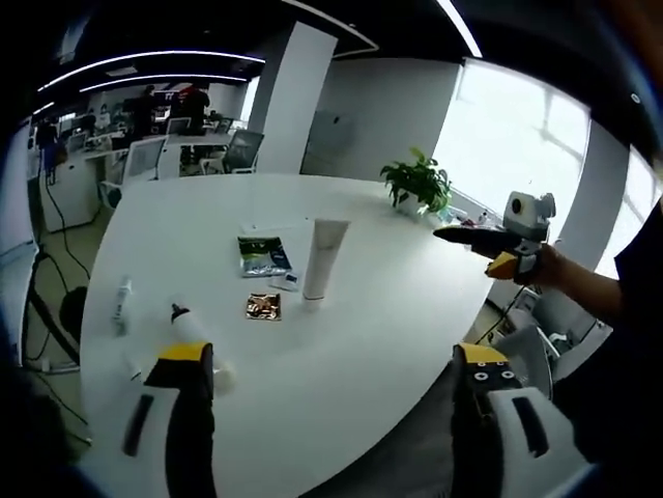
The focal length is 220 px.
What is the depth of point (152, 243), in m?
0.414
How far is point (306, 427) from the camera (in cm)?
21.5
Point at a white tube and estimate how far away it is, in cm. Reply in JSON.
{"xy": [323, 259], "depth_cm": 34.6}
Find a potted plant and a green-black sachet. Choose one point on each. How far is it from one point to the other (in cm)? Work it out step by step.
Potted plant: pixel (418, 185), depth ≈ 102.3 cm
Green-black sachet: pixel (261, 254), depth ≈ 50.5 cm
Gap in the image plane ≈ 68.5 cm
Depth gap = 102.3 - 50.5 = 51.8 cm
Total distance = √(gap in the image plane² + depth gap²) = √(68.5² + 51.8²) = 85.9 cm
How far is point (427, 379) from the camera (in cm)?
32.0
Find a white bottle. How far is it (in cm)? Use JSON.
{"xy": [194, 334], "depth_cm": 25.1}
